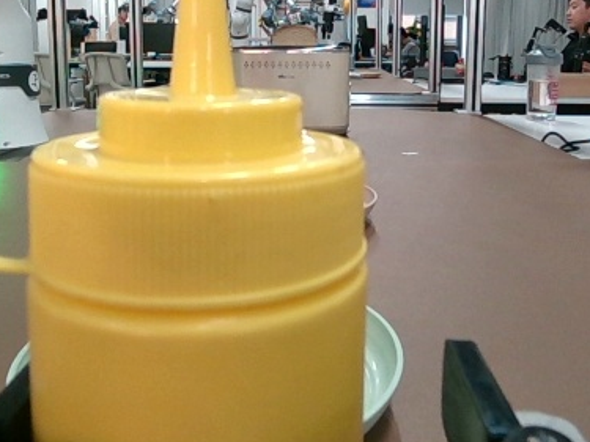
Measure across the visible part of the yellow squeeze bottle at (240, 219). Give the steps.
Real size ≈ 5.2 cm
Edges: (30, 219), (361, 219)
Size in pixels = 361 - 30 = 331 px
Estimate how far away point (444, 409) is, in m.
0.147
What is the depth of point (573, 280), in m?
0.485
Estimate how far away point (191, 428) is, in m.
0.089
